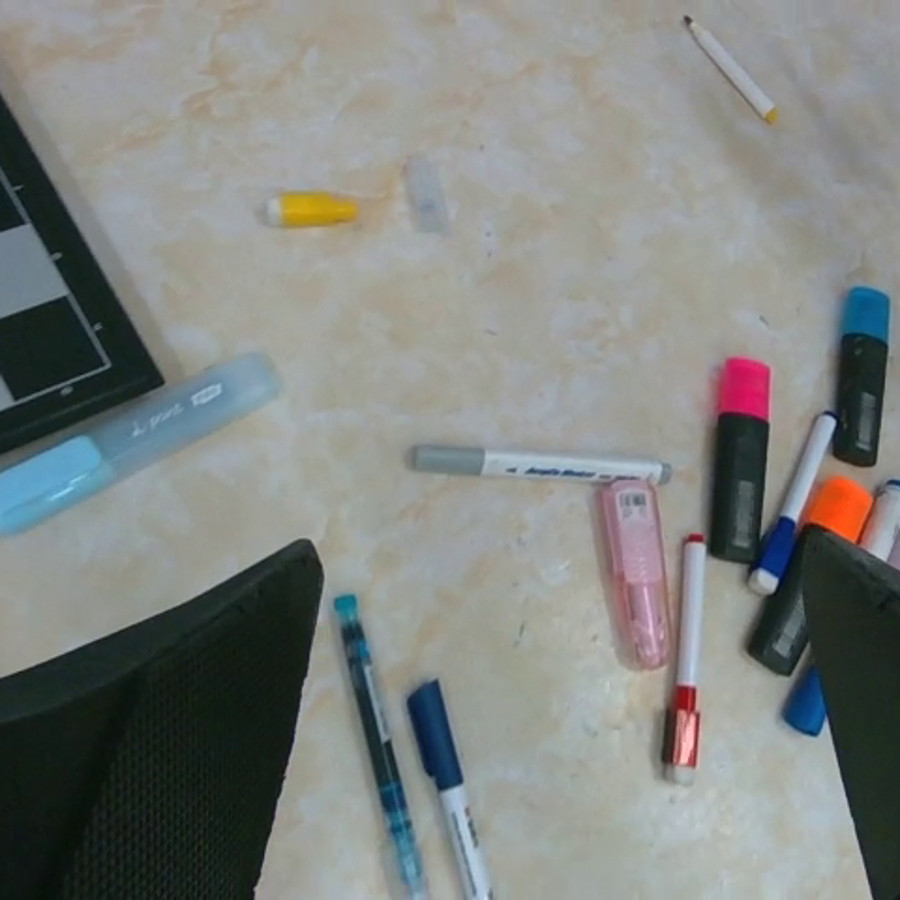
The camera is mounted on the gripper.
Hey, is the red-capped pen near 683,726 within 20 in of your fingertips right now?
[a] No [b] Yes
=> [b]
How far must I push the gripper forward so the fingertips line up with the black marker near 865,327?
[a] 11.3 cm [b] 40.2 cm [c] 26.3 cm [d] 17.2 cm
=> [c]
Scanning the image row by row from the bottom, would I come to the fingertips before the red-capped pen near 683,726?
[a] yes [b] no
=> [b]
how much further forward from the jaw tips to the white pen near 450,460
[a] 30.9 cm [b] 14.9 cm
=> [b]
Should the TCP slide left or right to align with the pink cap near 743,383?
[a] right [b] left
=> [a]
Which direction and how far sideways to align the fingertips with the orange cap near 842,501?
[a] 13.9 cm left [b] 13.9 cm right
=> [b]
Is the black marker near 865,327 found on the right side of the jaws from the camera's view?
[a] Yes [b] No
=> [a]
